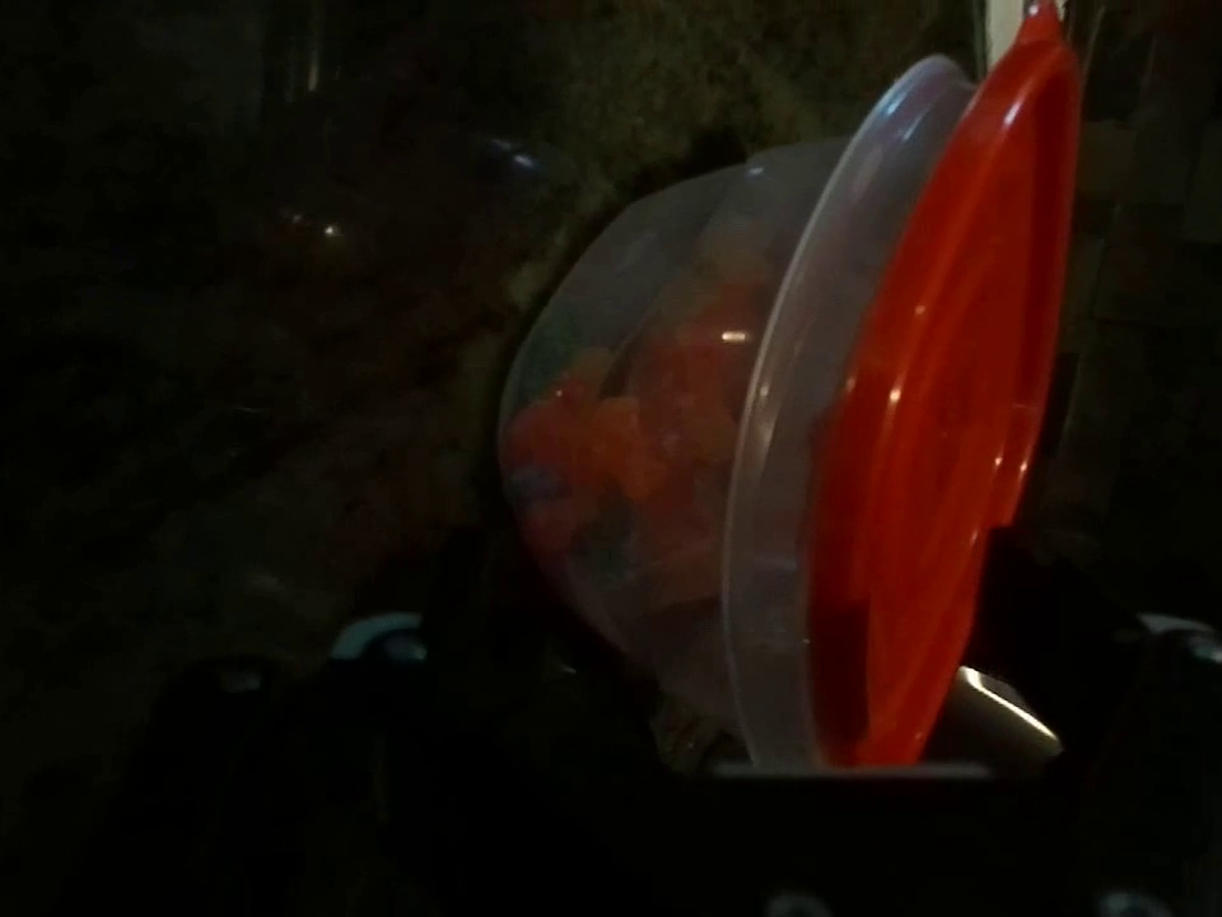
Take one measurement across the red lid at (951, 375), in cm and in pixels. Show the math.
Actual size ≈ 15.5 cm
Opposite edges: (821, 736), (1069, 50)
Size in the image = √((1069 − 821)² + (736 − 50)²) = 729 px
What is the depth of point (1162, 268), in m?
0.78
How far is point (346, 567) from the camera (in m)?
0.19
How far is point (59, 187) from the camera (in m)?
0.13
